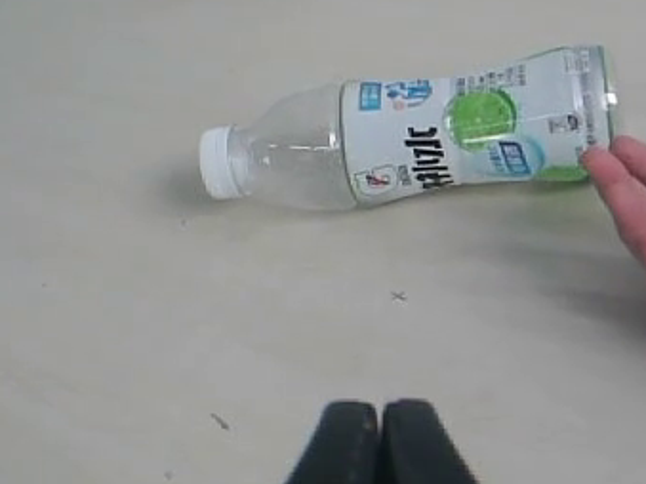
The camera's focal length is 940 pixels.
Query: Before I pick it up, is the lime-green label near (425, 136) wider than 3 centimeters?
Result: Yes
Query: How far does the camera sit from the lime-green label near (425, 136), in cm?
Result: 48.1 centimeters
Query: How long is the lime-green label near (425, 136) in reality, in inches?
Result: 5.3 inches
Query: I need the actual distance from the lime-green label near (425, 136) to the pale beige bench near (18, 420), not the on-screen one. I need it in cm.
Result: 24.6 centimeters
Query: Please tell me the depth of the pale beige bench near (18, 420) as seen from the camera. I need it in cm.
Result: 46.3 centimeters
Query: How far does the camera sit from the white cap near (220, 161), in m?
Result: 0.521 meters
